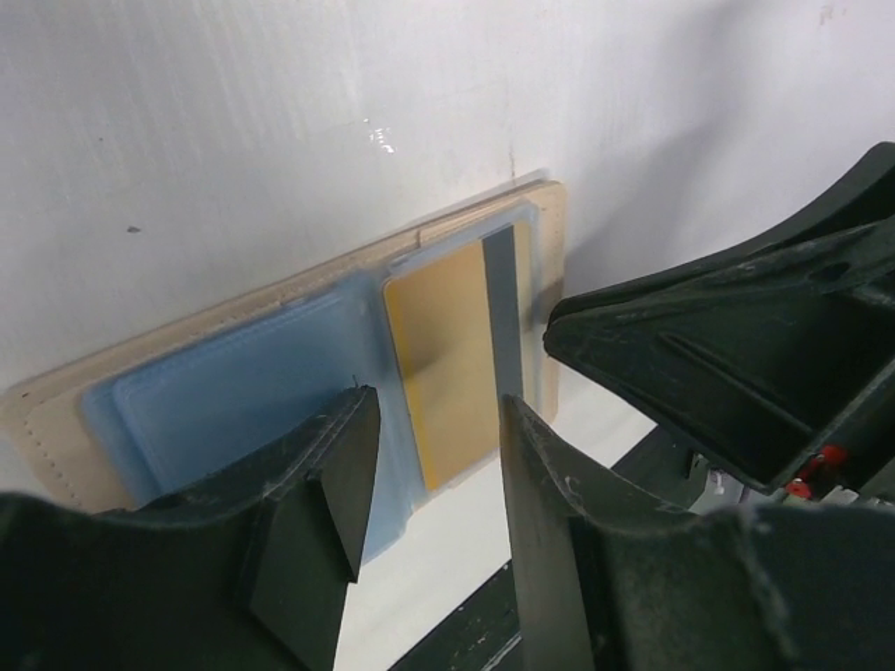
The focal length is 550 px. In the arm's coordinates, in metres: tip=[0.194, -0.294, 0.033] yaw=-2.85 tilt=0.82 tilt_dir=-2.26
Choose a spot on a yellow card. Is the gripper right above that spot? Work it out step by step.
Yellow card: at (441, 364)
Where the gripper would land: (392, 370)
Gap right in the image ≈ 0.018 m
Gap up in the image ≈ -0.005 m
Image right, in the arm's axes = (cos(yaw), sin(yaw)) = (cos(-2.85), sin(-2.85)) = (-0.958, -0.287)
Image up, in the arm's axes = (-sin(yaw), cos(yaw)) = (0.287, -0.958)
Move = gap right × image right + gap up × image up = 0.018 × (-0.958, -0.287) + (-0.005) × (0.287, -0.958) = (-0.019, 0.000) m
New position = tip + move = (0.194, -0.294) + (-0.019, 0.000) = (0.175, -0.294) m
Distance to move = √((-0.019)² + 0.000²) = 0.019 m
Lined up (within 0.02 m)? 0.019 < 0.02, so yes
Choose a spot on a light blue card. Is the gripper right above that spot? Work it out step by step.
Light blue card: at (211, 421)
Where the gripper would land: (392, 370)
Gap right in the image ≈ -0.053 m
Gap up in the image ≈ 0.005 m, ignoring height (the point only appears below the landing spot because of the viewpoint)
Image right, in the arm's axes = (cos(yaw), sin(yaw)) = (cos(-2.85), sin(-2.85)) = (-0.958, -0.287)
Image up, in the arm's axes = (-sin(yaw), cos(yaw)) = (0.287, -0.958)
Move = gap right × image right + gap up × image up = -0.053 × (-0.958, -0.287) + 0.005 × (0.287, -0.958) = (0.052, 0.010) m
New position = tip + move = (0.194, -0.294) + (0.052, 0.010) = (0.246, -0.284) m
Distance to move = √(0.052² + 0.010²) = 0.053 m
Lined up (within 0.02 m)? 0.053 ≥ 0.02, so no
